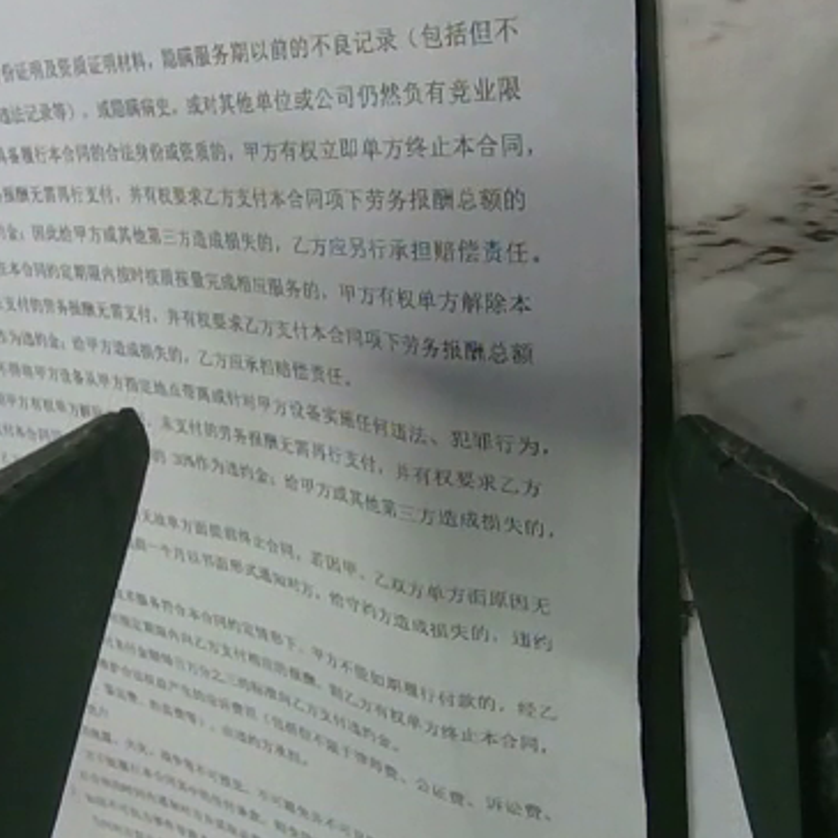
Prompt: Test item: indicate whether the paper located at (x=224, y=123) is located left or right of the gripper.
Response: left

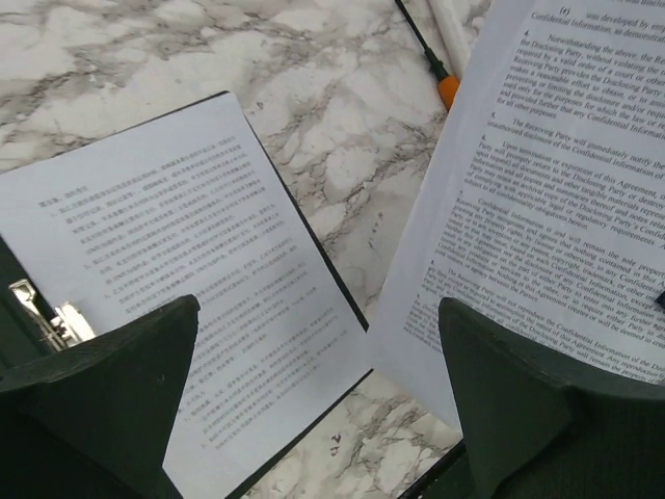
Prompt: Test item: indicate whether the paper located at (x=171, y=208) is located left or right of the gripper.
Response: left

